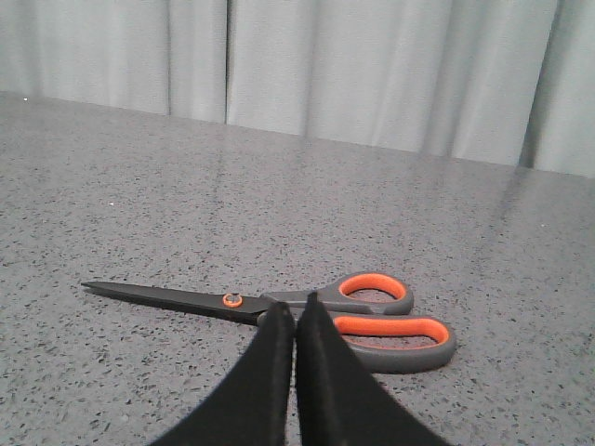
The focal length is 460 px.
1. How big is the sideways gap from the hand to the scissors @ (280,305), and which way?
Left: 0.004 m
